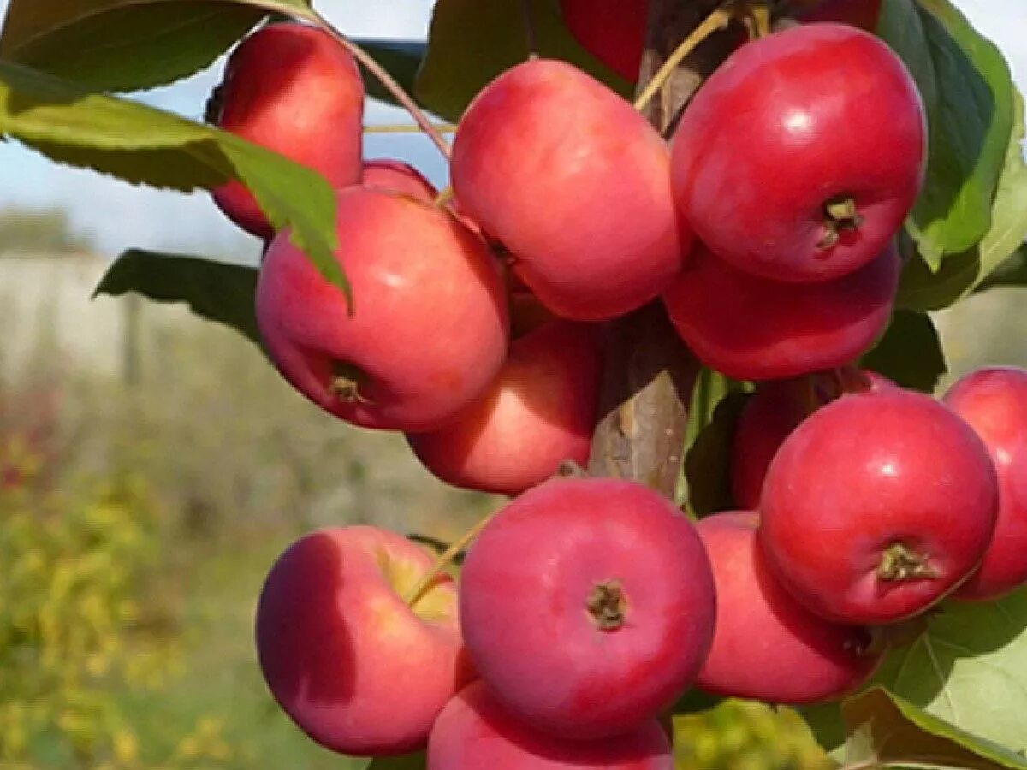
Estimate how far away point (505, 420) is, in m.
0.515
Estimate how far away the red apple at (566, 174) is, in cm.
47.8
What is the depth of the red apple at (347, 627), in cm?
50.3
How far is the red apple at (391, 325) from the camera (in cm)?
48.9
